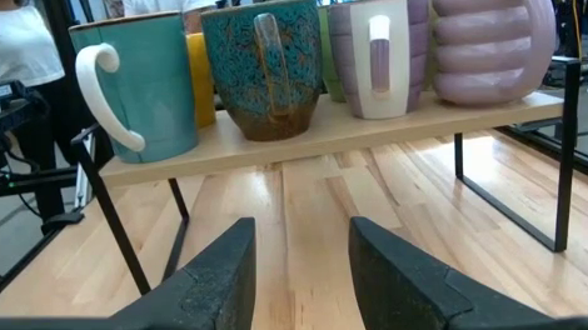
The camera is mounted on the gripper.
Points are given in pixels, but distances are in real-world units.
Q1. Kindly provide the distance between the point at (35, 71) and the point at (469, 224).
A1. 235.6 centimetres.

Q2. Find the distance between the point at (313, 284) and the camera.
A2. 39.8 centimetres.

Q3. is the point at (422, 313) nearer to camera compared to the point at (30, 14)
A3. Yes.

Q4. Please compare the point at (14, 205) and the point at (35, 71) and say which is nearer to the camera.
A4. The point at (35, 71).

